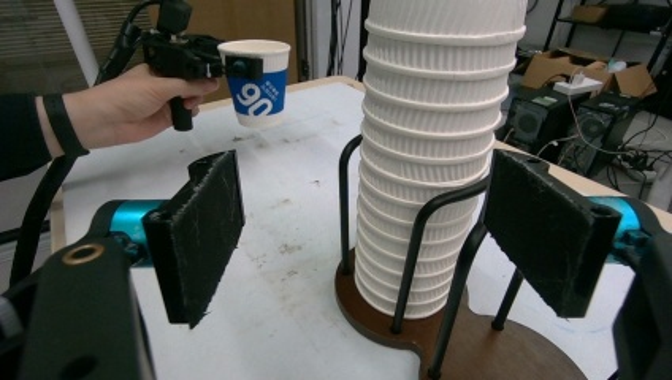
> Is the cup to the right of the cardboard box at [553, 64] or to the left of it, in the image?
Left.
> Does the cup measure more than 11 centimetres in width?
No.
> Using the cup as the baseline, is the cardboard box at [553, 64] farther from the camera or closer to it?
Farther.
